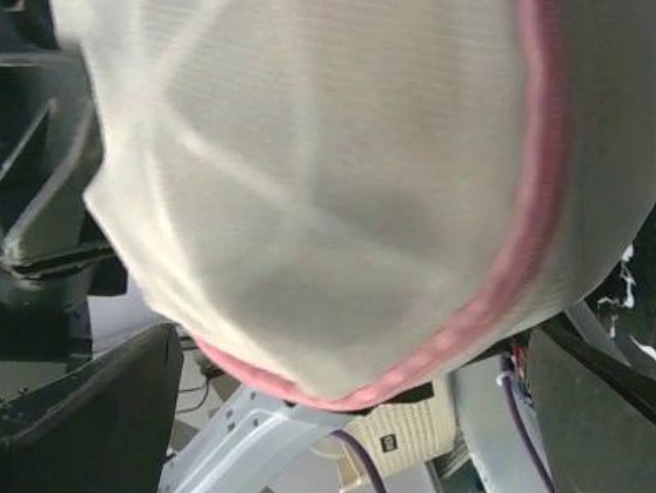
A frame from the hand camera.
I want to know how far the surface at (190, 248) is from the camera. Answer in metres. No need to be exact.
0.14m
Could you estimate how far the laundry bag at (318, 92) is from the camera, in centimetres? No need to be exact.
10cm
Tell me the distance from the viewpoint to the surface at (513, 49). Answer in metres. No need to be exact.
0.09m
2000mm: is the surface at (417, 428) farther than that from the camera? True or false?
false
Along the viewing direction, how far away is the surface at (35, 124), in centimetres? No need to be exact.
19cm
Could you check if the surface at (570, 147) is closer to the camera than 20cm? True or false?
true
